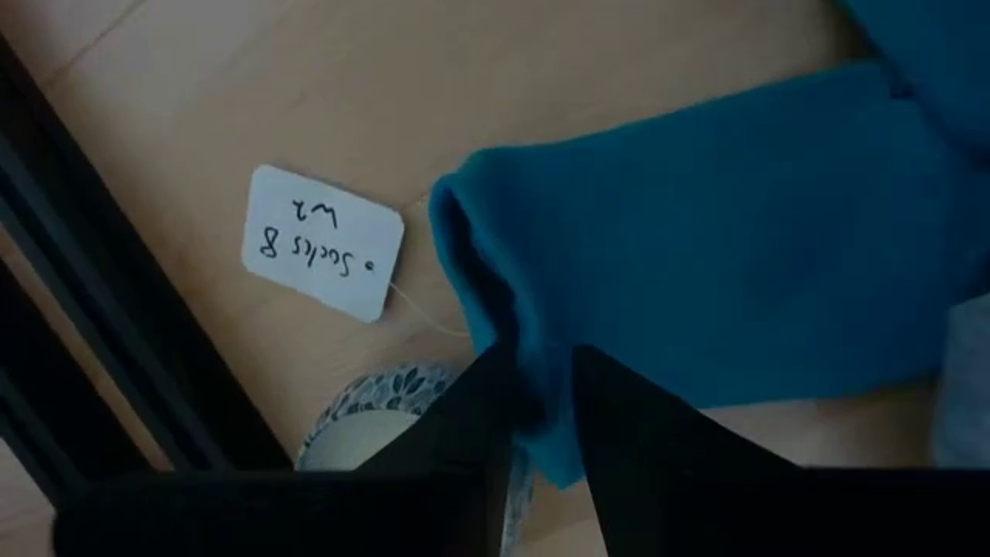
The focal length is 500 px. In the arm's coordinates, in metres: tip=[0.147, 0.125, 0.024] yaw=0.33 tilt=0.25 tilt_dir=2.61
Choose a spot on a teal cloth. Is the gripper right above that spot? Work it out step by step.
Teal cloth: pixel (712, 265)
Spot straight below the gripper: (545, 370)
Error right in the picture ≈ 0.037 m
Error up in the picture ≈ 0.022 m
Picture right, in the arm's axes = (cos(yaw), sin(yaw)) = (cos(0.33), sin(0.33)) = (0.946, 0.324)
Picture up, in the arm's axes = (-sin(yaw), cos(yaw)) = (-0.324, 0.946)
Move = error right × picture right + error up × picture up = 0.037 × (0.946, 0.324) + 0.022 × (-0.324, 0.946) = (0.028, 0.033) m
New position = tip + move = (0.147, 0.125) + (0.028, 0.033) = (0.175, 0.158) m
Distance to move = √(0.028² + 0.033²) = 0.043 m
Lined up (within 0.02 m)? 0.043 ≥ 0.02, so no
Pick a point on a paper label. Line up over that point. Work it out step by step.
Paper label: pixel (322, 245)
Spot straight below the gripper: (545, 370)
Error right in the picture ≈ -0.063 m
Error up in the picture ≈ 0.025 m
Picture right, in the arm's axes = (cos(yaw), sin(yaw)) = (cos(0.33), sin(0.33)) = (0.946, 0.324)
Picture up, in the arm's axes = (-sin(yaw), cos(yaw)) = (-0.324, 0.946)
Move = error right × picture right + error up × picture up = -0.063 × (0.946, 0.324) + 0.025 × (-0.324, 0.946) = (-0.068, 0.003) m
New position = tip + move = (0.147, 0.125) + (-0.068, 0.003) = (0.079, 0.128) m
Distance to move = √((-0.068)² + 0.003²) = 0.068 m
Lined up to begin with (within 0.02 m)? 0.068 ≥ 0.02, so no
